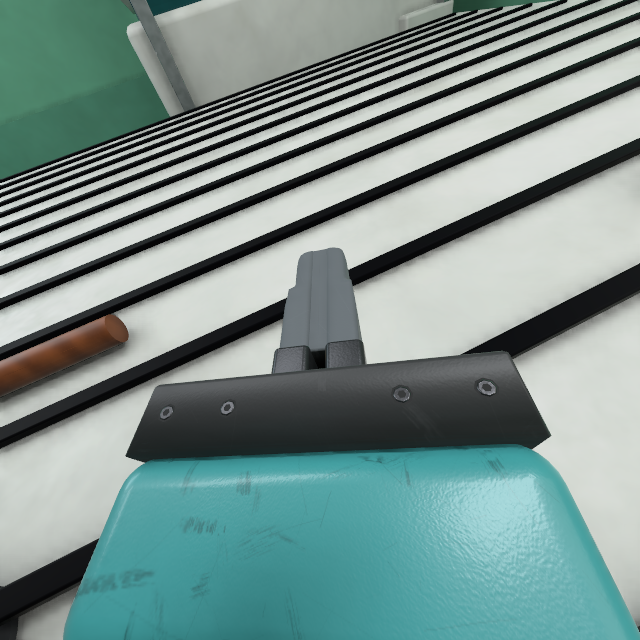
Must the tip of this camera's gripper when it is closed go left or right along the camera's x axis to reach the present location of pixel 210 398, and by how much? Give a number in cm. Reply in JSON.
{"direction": "left", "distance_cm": 3.3}

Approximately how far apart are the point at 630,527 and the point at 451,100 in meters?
0.947

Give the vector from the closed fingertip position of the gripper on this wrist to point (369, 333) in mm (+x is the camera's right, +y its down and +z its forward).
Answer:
(54, 35, 183)

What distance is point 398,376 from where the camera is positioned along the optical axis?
6.4 cm

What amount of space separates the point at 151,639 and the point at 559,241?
1.535 ft

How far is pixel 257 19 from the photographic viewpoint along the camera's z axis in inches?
66.68

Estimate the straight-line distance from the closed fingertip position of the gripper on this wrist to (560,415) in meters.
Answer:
0.236

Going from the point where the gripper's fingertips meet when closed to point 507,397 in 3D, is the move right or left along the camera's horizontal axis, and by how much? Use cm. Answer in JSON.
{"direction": "right", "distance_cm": 3.5}

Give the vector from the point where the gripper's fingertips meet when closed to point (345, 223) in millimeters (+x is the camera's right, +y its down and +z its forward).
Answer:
(41, -150, 339)

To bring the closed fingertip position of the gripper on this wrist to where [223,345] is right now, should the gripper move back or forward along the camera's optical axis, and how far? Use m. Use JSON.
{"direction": "forward", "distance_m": 0.215}

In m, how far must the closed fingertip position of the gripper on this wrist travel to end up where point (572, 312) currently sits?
0.274

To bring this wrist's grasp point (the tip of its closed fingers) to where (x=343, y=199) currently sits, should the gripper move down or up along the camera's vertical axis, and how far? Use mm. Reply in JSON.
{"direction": "up", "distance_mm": 217}

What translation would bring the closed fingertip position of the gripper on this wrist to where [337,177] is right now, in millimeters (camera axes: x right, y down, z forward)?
(35, -296, 460)

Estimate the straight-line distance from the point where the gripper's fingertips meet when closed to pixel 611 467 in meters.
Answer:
0.251

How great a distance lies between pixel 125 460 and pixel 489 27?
192.4cm

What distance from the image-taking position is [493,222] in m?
0.387

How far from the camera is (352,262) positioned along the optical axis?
399mm

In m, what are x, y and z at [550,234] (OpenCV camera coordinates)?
(0.301, -0.112, 0.349)

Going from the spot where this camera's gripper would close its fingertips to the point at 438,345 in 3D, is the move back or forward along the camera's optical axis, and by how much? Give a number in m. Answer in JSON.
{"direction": "forward", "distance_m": 0.154}

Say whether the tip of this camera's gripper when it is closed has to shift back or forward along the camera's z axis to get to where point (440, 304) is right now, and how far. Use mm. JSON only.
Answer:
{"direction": "forward", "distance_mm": 187}
